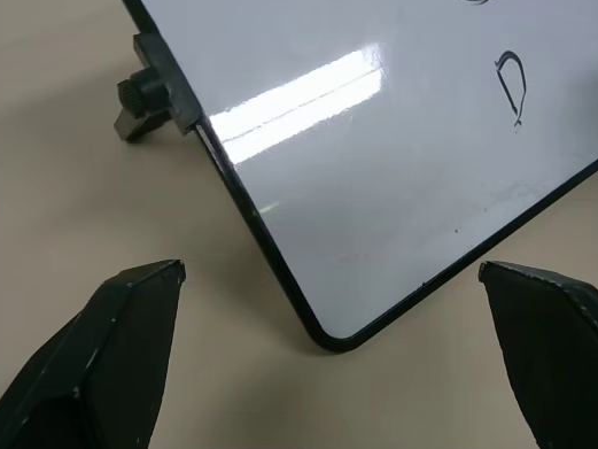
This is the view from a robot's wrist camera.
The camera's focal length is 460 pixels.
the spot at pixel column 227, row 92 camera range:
156 millimeters
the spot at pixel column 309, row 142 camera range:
164 millimeters
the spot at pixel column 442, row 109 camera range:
184 millimeters
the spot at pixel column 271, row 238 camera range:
157 millimeters
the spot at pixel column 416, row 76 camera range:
181 millimeters
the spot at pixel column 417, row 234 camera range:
177 millimeters
